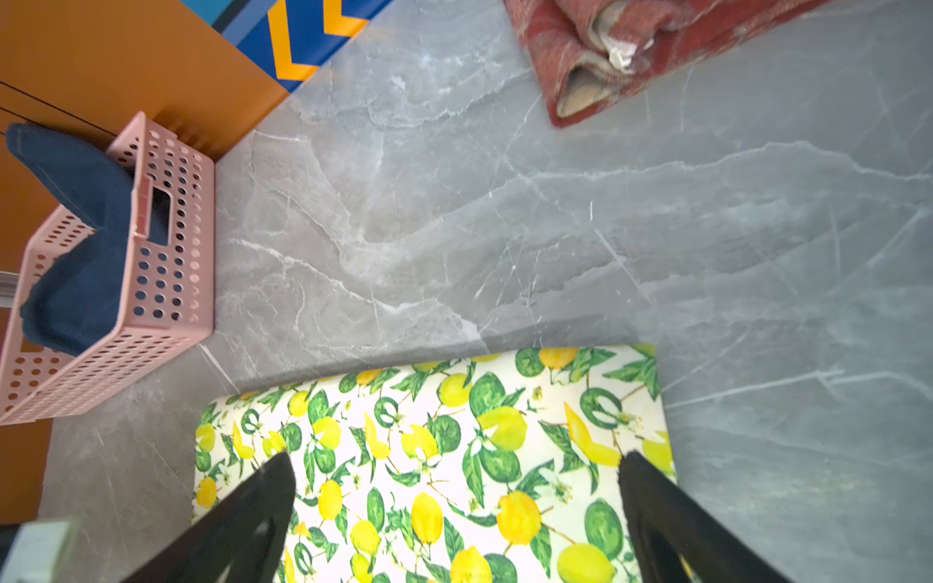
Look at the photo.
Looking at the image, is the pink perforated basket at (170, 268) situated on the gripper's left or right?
It's left for the pink perforated basket at (170, 268).
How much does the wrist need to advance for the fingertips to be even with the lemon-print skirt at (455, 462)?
Still 62 millimetres.
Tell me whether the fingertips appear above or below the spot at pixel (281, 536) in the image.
In the image, the fingertips are above the spot at pixel (281, 536).
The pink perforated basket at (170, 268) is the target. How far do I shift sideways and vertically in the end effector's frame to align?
The gripper should go 292 millimetres left and 54 millimetres down.
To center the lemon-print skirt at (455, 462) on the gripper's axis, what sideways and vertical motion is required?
The alignment correction needed for the lemon-print skirt at (455, 462) in the end effector's frame is 2 millimetres right and 84 millimetres down.
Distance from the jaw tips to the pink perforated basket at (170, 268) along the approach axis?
252 millimetres ahead.
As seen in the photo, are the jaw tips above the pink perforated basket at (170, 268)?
No.
